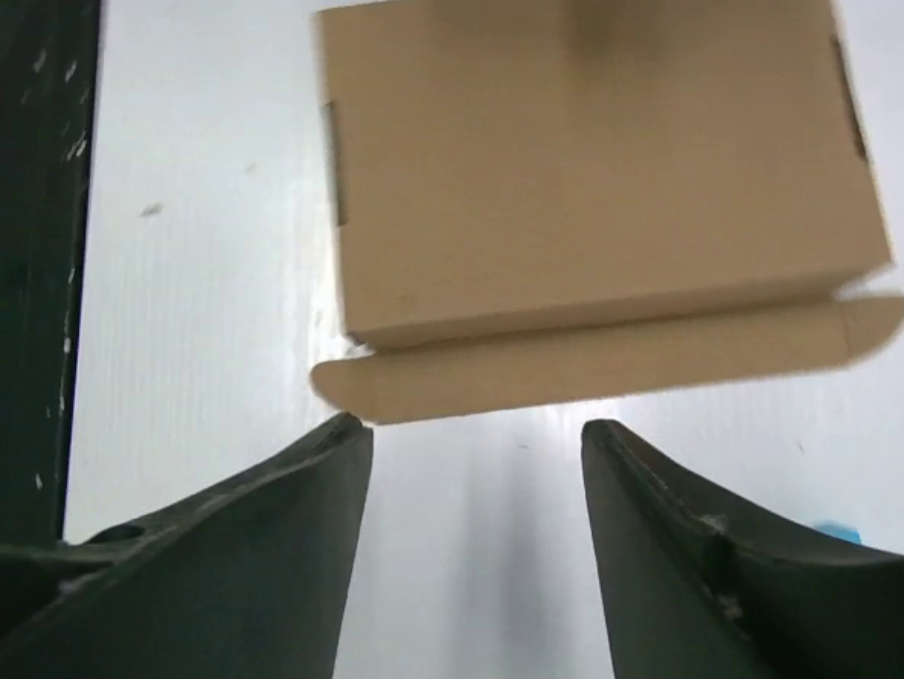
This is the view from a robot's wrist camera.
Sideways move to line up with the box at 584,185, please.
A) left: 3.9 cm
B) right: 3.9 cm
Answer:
B)
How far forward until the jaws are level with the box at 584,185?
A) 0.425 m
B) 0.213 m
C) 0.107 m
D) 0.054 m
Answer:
C)
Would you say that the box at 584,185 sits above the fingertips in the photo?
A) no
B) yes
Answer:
B)
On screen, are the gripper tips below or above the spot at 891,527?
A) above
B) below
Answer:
A)
